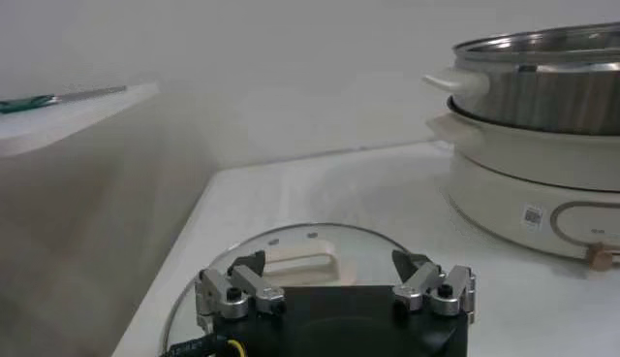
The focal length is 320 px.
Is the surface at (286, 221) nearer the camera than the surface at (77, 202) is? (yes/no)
yes
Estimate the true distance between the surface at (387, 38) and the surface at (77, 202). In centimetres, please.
My estimate is 78.4 centimeters.
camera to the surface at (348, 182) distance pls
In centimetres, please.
Depth: 58.9 centimeters.
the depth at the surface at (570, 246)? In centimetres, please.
32.8 centimeters, roughly.
